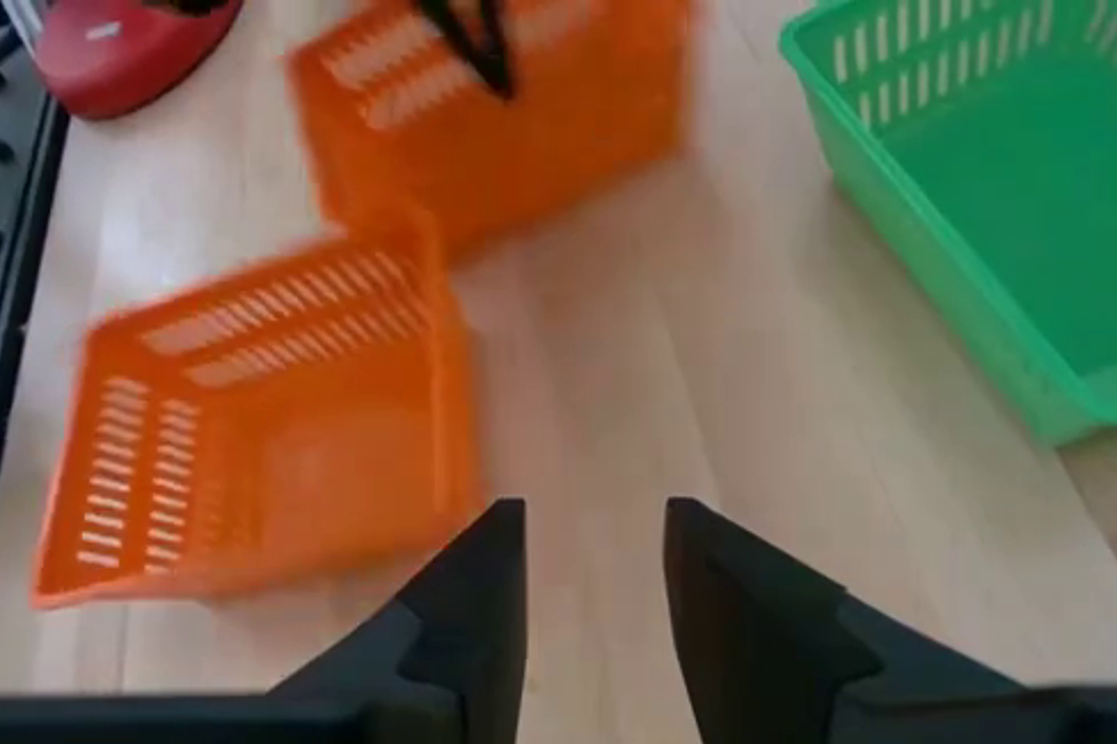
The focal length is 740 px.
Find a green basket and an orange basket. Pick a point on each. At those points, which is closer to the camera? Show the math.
Green basket: at (1047, 127), depth: about 23.8 cm
Orange basket: at (415, 138), depth: about 26.3 cm
Comparison: 23.8 < 26.3
Closer to the camera: green basket
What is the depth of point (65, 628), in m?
0.297
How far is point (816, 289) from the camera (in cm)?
24.3
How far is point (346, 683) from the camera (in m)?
0.058
